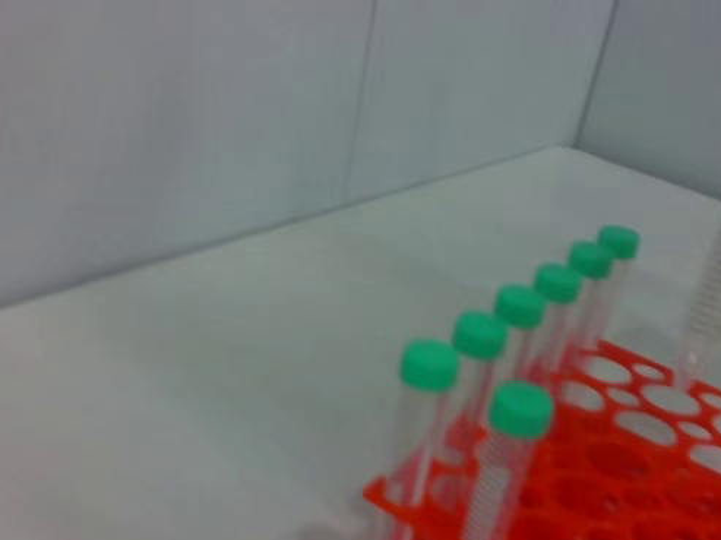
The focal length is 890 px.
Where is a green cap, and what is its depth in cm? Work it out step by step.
Location: (524, 409)
Opposite edges: (492, 402), (551, 417)
Span in the image = √((551 - 492)² + (417 - 402)²) = 61 px
Physical span ≈ 2.0 cm
Distance from the camera = focal length · physical span / span in the image = 890 · 2.0 / 61 = 29.2 cm
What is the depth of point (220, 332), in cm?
53.9
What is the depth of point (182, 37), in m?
0.542
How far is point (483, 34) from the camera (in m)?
0.786
